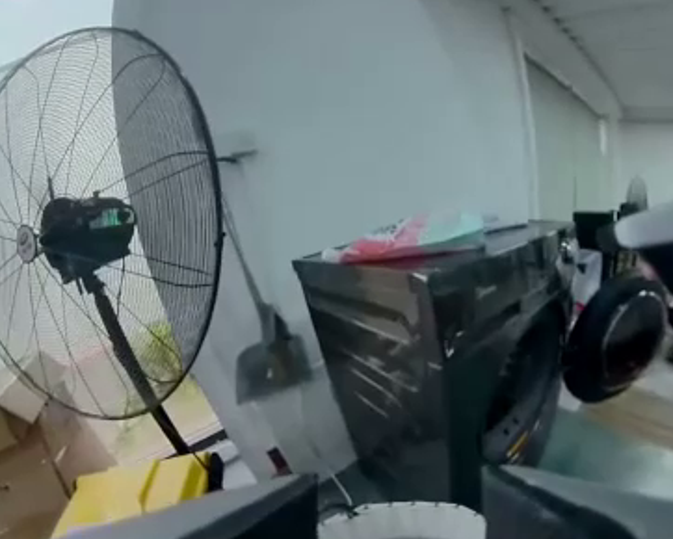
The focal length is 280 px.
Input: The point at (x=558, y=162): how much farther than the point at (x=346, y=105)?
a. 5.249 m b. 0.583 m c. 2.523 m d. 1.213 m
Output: d
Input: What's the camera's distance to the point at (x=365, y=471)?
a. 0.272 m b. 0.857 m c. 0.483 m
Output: b
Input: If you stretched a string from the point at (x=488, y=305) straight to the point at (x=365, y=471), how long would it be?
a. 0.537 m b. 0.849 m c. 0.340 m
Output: b
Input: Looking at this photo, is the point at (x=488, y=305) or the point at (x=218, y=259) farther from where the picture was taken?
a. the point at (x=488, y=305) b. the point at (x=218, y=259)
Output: b
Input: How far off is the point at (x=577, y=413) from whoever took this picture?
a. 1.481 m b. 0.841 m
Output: b
